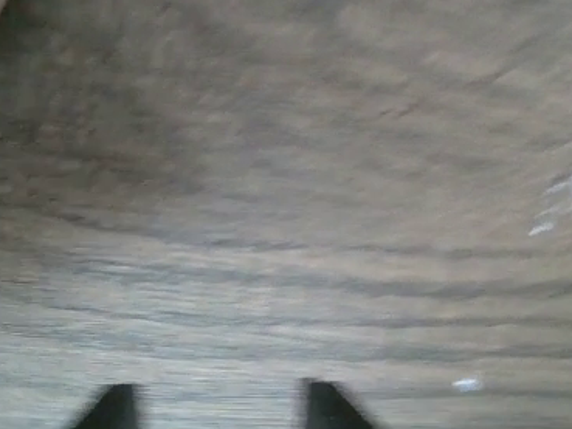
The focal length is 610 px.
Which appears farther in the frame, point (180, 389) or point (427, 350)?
point (427, 350)

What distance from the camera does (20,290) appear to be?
0.13 meters

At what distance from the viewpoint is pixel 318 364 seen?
0.518ft

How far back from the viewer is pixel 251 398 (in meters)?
0.15

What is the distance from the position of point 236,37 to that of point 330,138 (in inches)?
1.28

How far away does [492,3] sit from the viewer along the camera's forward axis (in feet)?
0.50

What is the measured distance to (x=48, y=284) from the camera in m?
0.13

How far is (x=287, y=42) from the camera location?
0.446 feet

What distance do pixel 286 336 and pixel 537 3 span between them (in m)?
0.10

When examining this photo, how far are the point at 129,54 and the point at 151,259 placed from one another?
45 mm

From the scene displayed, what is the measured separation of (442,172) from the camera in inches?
6.22

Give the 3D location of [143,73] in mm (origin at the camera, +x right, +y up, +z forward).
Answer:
(-30, 30, 126)

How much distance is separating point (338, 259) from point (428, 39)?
5.7 cm

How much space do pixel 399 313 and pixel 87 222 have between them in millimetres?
83

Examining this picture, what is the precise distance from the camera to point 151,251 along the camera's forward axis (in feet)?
0.44

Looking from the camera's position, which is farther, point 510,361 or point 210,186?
point 510,361

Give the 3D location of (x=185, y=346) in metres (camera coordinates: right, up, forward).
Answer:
(-0.024, -0.031, 0.144)

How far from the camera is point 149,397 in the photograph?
0.14m

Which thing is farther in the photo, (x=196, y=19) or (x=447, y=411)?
(x=447, y=411)

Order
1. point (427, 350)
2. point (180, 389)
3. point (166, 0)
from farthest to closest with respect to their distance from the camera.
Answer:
point (427, 350), point (180, 389), point (166, 0)

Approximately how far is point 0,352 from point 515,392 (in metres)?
0.14

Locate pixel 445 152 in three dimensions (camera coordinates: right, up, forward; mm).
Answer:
(40, 16, 157)

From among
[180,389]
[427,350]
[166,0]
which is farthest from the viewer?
[427,350]
